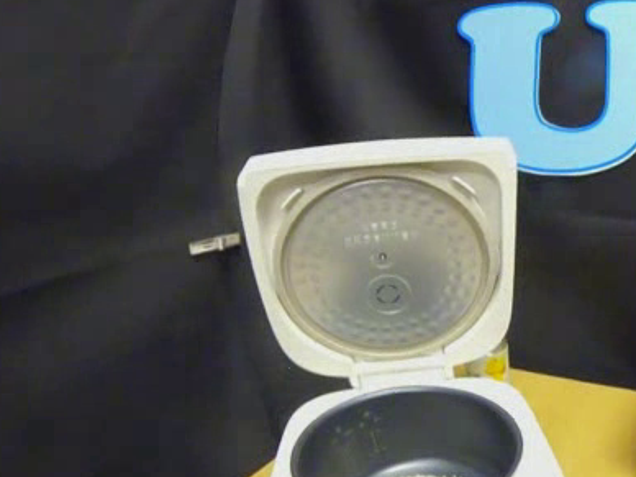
(1) Is the separation between point (x=408, y=408) and the camera under 30 centimeters?
A) No
B) Yes
Solution: A
(2) How far off is point (x=349, y=177) from whoever took this picture?
A) 15.1 centimeters
B) 43.8 centimeters
C) 25.7 centimeters
Solution: B
(3) Find out if point (x=554, y=271) is farther than 41 centimeters from the camera
A) No
B) Yes
Solution: B
